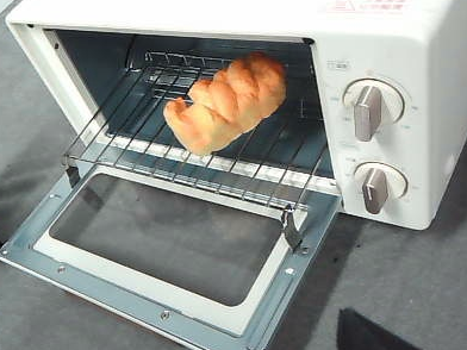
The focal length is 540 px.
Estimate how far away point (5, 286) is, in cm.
55.6
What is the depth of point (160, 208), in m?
0.553
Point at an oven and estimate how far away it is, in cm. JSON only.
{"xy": [193, 245], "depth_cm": 50.8}
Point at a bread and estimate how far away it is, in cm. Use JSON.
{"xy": [243, 94], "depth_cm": 43.9}
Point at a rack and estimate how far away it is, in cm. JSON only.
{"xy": [275, 162], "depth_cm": 50.5}
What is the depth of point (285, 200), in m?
0.459
